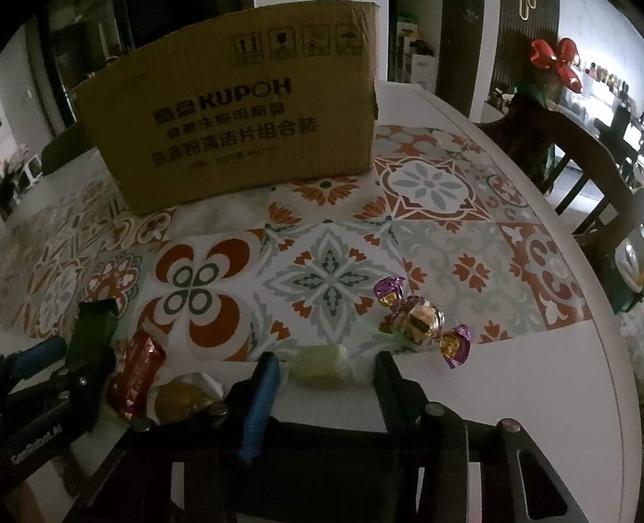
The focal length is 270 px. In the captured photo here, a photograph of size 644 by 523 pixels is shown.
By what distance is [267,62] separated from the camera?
0.136 m

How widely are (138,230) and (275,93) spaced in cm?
16.8

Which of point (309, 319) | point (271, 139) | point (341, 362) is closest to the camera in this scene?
point (341, 362)

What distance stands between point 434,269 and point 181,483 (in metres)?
0.187

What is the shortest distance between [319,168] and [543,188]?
439mm

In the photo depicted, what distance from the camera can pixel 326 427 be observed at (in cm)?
10.3

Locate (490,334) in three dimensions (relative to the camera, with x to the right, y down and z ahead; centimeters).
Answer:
(9.5, 3.9, 12.5)

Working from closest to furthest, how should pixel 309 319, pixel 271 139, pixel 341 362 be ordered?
pixel 341 362 < pixel 309 319 < pixel 271 139

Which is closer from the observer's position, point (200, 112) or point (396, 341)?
point (396, 341)

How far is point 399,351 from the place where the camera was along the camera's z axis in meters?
0.125

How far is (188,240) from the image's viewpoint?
188 mm

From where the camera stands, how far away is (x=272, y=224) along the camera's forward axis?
190mm

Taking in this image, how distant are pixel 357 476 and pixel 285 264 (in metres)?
0.125

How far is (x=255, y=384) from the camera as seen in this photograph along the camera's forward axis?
0.290ft

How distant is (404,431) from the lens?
0.064 metres

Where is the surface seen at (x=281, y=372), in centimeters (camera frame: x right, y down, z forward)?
(-2.0, 5.4, 12.1)

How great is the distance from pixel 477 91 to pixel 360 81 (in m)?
2.581

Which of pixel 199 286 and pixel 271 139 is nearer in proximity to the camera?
pixel 199 286

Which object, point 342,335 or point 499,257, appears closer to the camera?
point 342,335

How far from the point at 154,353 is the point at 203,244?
0.296 feet

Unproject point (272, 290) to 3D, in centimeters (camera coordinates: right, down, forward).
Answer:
(-2.9, 1.7, 15.3)

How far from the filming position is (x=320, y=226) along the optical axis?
185 millimetres

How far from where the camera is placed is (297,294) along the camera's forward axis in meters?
0.150
